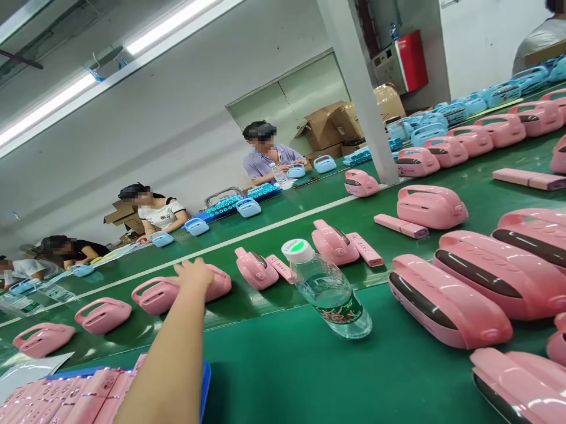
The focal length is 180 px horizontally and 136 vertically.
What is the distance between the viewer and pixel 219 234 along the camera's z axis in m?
1.04

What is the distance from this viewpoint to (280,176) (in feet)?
3.84

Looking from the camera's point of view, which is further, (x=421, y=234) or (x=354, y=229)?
(x=354, y=229)

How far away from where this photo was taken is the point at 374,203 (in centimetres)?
67.2

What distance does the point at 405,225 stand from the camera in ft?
1.57

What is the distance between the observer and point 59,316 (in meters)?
0.82

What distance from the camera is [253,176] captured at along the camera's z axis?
4.776ft

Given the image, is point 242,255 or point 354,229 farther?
point 354,229

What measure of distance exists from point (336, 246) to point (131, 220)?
419.6 cm

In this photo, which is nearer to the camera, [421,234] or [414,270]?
[414,270]

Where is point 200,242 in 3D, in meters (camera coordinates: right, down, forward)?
(-0.506, 0.248, 1.053)

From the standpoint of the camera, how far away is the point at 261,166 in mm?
1445

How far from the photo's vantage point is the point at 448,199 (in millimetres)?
418

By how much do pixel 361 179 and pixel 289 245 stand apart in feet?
1.79

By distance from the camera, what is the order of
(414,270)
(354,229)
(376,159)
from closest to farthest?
(414,270), (354,229), (376,159)

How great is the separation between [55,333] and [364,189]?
1.18m

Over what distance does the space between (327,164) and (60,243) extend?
267.7 cm

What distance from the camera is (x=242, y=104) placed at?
2.64 m

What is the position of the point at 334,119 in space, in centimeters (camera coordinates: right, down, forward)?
(64.2, -159.2, 257.7)

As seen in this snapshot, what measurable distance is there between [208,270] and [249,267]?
9.0 centimetres

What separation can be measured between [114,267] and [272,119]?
3.33m

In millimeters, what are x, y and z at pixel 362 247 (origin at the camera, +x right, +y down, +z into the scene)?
(168, 106, 445)

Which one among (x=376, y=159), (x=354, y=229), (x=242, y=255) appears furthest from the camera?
(x=376, y=159)
